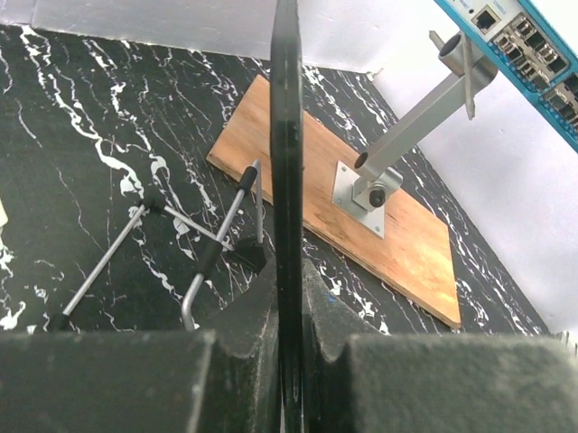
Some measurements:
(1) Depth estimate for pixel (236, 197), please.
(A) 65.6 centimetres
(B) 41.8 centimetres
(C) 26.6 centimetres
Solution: B
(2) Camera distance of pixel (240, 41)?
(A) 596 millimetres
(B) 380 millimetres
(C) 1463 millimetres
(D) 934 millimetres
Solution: A
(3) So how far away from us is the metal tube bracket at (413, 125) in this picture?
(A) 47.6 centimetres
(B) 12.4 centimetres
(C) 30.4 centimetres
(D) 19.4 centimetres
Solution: A
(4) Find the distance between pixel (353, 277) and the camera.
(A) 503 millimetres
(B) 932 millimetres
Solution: A
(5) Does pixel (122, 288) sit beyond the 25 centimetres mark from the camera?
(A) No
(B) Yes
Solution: B
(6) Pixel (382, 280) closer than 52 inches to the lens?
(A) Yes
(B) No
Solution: A
